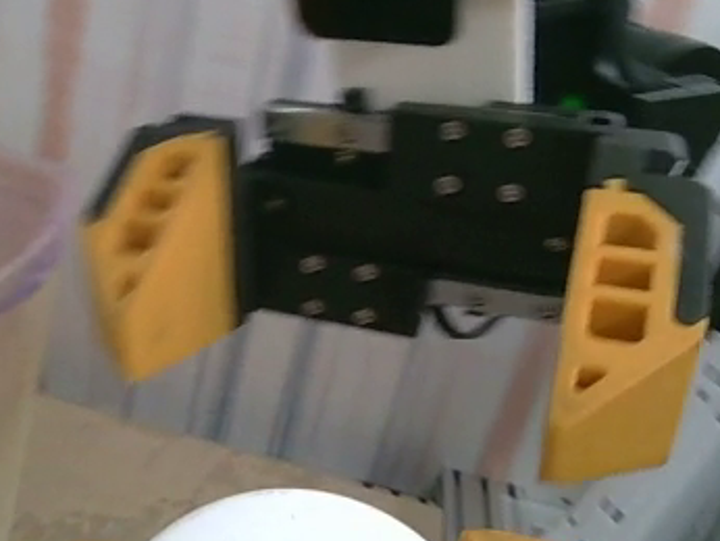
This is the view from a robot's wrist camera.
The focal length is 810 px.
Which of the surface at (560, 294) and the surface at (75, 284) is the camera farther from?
It would be the surface at (75, 284).
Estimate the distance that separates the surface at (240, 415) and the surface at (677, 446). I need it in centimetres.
Estimated: 51.0 cm.
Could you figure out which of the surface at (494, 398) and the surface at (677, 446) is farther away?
That's the surface at (494, 398).
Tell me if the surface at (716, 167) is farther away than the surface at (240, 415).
No
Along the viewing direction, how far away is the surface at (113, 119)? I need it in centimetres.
Approximately 78.1 cm.
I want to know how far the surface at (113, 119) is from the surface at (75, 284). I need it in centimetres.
Close to 18.8 cm.
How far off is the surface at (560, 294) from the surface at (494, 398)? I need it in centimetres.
It's about 64.9 cm.
